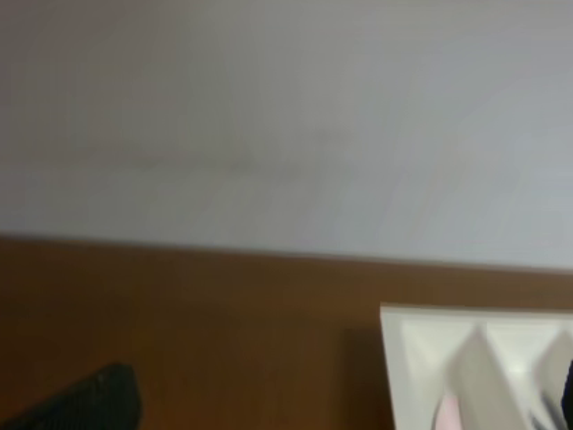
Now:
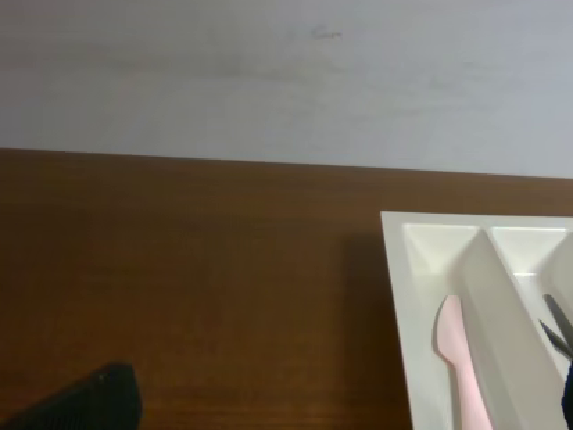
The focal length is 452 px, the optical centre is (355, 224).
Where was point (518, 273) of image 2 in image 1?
[513, 370]
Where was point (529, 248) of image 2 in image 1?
[523, 345]
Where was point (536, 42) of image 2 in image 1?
[524, 145]
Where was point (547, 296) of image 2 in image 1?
[542, 393]
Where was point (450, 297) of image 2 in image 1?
[447, 396]
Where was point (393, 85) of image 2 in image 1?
[392, 181]
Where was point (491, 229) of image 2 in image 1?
[486, 325]
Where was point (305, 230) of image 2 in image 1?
[306, 322]
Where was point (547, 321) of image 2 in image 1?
[541, 418]
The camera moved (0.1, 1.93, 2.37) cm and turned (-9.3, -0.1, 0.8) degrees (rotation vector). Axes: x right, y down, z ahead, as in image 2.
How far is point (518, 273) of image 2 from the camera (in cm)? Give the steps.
Same point in image 1: (513, 370)
Lens distortion: small
With the camera's turn undone = (513, 370) rotated by (9.3, 0.1, -0.8) degrees = (509, 290)
Parallax in y = 290 − 273 = 17 px
Pixels from centre = 290 − 224 = 66 px
Depth = (focal length × move down − pixels from centre × move ahead) ÷ parallax = (452 × 1.93 − 66 × 2.37) ÷ 17 = (872.36 − 156.42) ÷ 17 = 715.94 ÷ 17 = 42.1 cm
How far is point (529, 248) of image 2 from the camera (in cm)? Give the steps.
Same point in image 1: (523, 345)
Lens distortion: small
With the camera's turn undone = (523, 345) rotated by (9.3, 0.1, -0.8) degrees = (520, 267)
Parallax in y = 267 − 248 = 19 px
Pixels from centre = 267 − 224 = 43 px
Depth = (focal length × move down − pixels from centre × move ahead) ÷ parallax = (452 × 1.93 − 43 × 2.37) ÷ 19 = (872.36 − 101.91) ÷ 19 = 770.45 ÷ 19 = 40.6 cm
